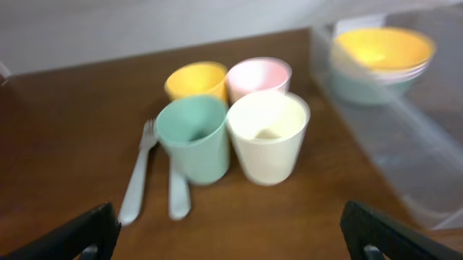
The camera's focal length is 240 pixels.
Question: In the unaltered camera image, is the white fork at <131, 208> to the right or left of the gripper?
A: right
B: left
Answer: B

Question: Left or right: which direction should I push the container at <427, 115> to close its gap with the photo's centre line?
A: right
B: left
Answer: B

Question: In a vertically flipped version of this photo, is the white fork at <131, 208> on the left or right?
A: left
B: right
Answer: A

